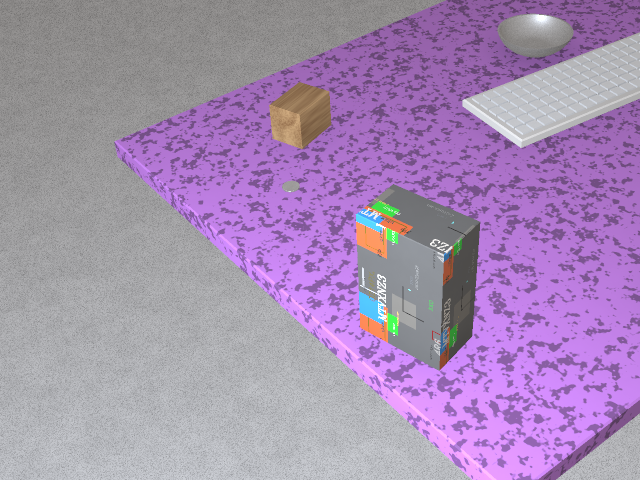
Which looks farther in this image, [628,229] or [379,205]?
[628,229]

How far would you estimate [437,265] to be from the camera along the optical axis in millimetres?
862

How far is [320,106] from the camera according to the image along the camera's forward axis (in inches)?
50.17

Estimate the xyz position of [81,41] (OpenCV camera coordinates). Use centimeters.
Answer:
(-91.8, -76.4, 354.5)

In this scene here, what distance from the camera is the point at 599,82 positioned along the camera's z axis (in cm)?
133.2

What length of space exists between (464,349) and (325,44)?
2.589 meters

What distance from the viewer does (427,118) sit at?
1316 millimetres

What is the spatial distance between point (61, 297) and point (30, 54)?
1.417 metres

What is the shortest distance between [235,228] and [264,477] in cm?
96.6

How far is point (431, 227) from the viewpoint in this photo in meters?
0.880

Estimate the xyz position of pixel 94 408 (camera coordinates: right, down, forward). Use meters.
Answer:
(-0.523, 0.391, 2.136)

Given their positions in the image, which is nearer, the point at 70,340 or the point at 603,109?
the point at 603,109

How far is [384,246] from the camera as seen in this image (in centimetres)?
90.0

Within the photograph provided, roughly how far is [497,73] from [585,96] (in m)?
0.150

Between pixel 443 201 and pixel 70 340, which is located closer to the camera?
pixel 443 201

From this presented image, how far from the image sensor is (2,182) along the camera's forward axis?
112.35 inches

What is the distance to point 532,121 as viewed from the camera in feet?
4.148

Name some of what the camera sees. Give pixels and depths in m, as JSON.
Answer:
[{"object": "block", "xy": [300, 115], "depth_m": 1.239}, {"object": "box", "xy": [417, 274], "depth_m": 0.889}]
